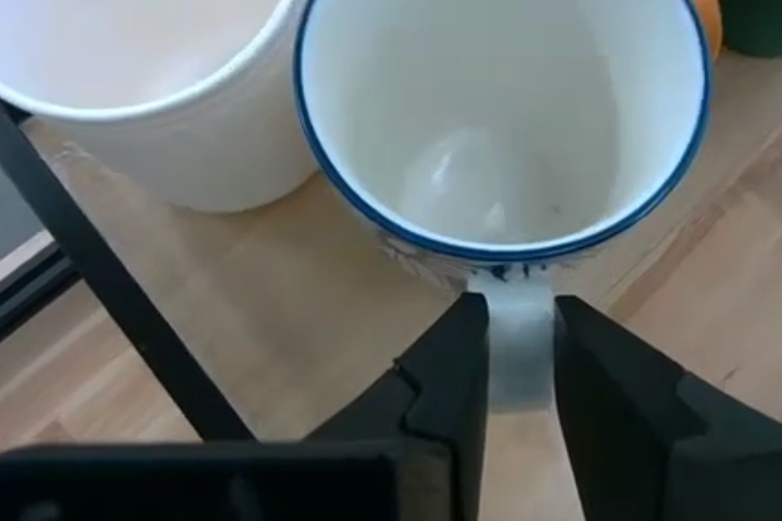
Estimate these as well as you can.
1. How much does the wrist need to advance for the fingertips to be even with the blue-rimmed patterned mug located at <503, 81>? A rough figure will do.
3 in
